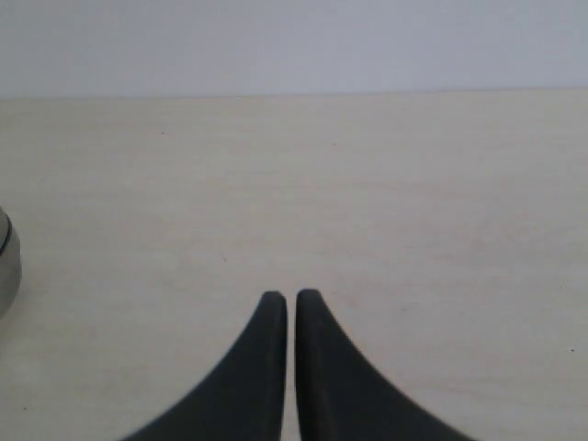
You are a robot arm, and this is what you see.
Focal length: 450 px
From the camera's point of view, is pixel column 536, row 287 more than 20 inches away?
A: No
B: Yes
A
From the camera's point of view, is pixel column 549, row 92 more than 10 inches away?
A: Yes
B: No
A
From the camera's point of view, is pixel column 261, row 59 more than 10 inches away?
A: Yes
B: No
A
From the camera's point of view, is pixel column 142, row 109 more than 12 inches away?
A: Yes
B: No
A
